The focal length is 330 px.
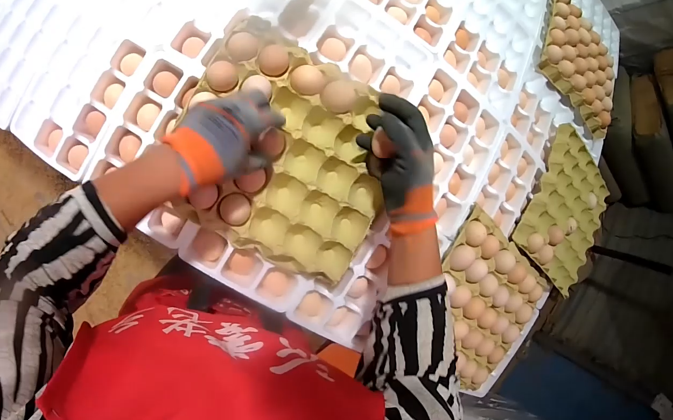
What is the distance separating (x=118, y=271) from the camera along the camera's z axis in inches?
46.33

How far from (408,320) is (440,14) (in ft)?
1.704

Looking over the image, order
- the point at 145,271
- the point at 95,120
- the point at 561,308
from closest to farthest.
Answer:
the point at 95,120 → the point at 145,271 → the point at 561,308

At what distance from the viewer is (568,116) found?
2.036 ft

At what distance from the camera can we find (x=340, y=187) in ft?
1.506

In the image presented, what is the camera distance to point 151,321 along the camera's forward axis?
258 millimetres

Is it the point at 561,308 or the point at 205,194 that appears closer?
the point at 205,194

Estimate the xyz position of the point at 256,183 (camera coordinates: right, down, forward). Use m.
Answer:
(-0.104, -0.034, 0.424)

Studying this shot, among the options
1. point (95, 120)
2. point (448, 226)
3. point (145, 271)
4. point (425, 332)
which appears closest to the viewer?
point (425, 332)

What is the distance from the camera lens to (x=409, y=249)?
366 mm

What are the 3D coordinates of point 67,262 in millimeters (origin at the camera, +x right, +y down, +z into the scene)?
(-229, 52, 214)

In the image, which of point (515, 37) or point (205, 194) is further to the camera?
point (515, 37)

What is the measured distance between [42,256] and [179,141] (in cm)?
17.2

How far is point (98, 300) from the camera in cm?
114.6

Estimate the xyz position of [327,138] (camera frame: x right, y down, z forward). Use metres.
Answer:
(-0.011, -0.095, 0.436)

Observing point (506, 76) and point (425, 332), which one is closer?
point (425, 332)

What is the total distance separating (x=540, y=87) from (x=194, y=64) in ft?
2.262

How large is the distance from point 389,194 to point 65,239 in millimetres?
333

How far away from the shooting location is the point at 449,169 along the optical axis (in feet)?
1.771

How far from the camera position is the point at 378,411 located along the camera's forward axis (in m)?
0.261

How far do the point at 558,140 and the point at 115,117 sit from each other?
82.9 cm

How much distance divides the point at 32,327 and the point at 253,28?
1.396 feet

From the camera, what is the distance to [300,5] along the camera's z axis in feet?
1.404
